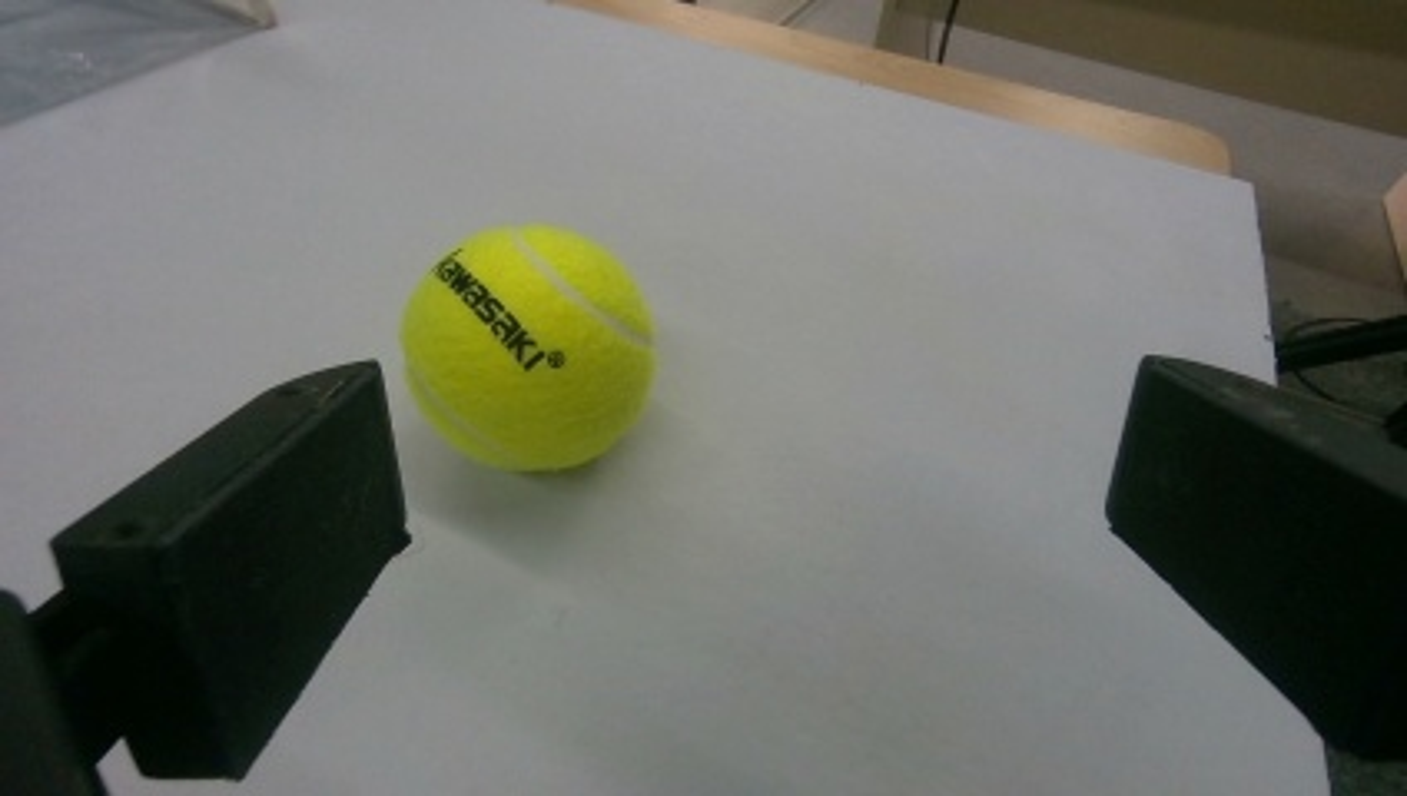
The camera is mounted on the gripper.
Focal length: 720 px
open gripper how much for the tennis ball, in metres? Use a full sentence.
From the image, the width of the tennis ball is estimated at 0.061 m.
